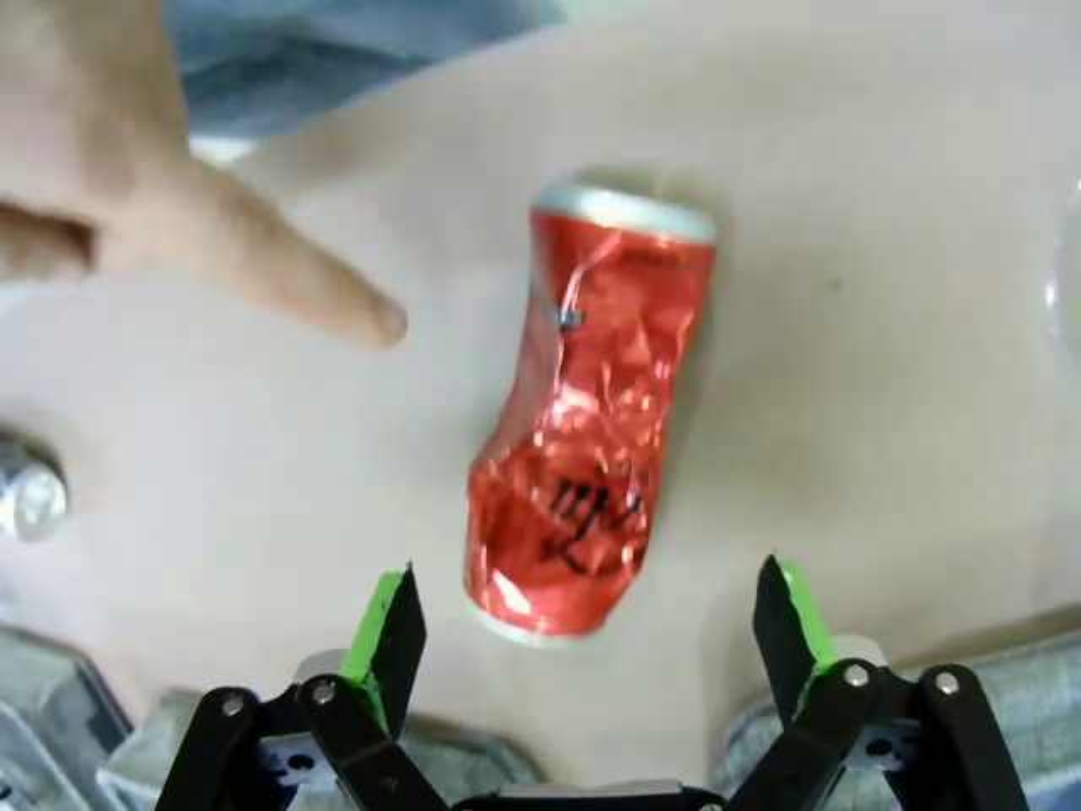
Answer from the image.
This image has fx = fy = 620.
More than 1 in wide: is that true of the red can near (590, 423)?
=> Yep.
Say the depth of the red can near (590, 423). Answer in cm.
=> Somewhere near 15.6 cm.
